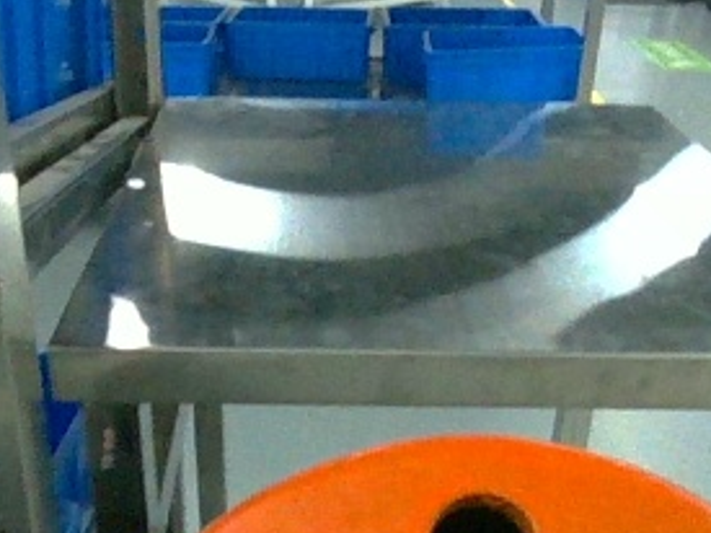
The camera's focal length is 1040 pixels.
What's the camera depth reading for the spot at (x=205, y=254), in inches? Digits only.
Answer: 30.3
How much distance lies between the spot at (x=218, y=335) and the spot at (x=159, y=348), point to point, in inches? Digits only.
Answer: 1.7
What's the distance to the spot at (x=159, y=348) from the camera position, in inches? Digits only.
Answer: 24.4
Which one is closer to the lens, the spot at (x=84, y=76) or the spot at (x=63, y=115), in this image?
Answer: spot at (x=63, y=115)
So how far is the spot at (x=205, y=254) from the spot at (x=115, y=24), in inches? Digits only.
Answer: 17.2
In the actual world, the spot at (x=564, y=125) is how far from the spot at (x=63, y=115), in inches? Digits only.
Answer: 20.5
